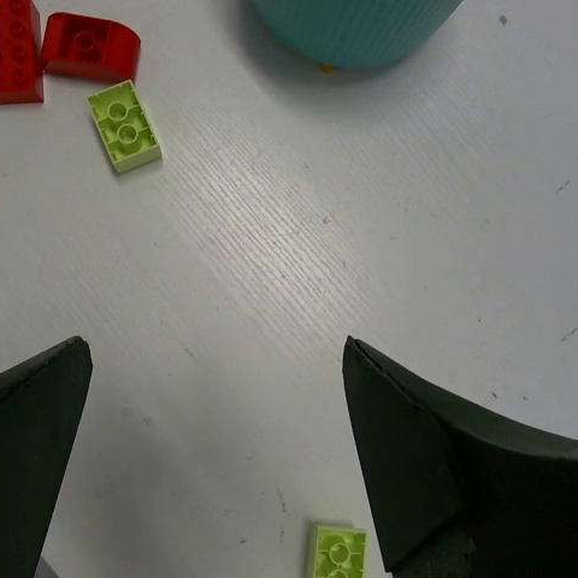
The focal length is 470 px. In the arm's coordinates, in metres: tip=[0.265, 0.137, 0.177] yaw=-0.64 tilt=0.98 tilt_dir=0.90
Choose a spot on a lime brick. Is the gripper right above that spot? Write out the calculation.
Lime brick: pixel (335, 555)
Spot straight below the gripper: (213, 343)
Gap right in the picture: about 0.079 m
Gap up in the picture: about -0.133 m
Picture right, in the arm's axes = (cos(yaw), sin(yaw)) = (cos(-0.64), sin(-0.64)) = (0.802, -0.597)
Picture up, in the arm's axes = (-sin(yaw), cos(yaw)) = (0.597, 0.802)
Move = gap right * picture right + gap up * picture up = 0.079 * (0.802, -0.597) + (-0.133) * (0.597, 0.802) = (-0.016, -0.154) m
New position = tip + move = (0.265, 0.137) + (-0.016, -0.154) = (0.249, -0.017) m
Distance to move = sqrt((-0.016)^2 + (-0.154)^2) = 0.155 m
Lined up (within 0.02 m)? 0.155 >= 0.02, so no
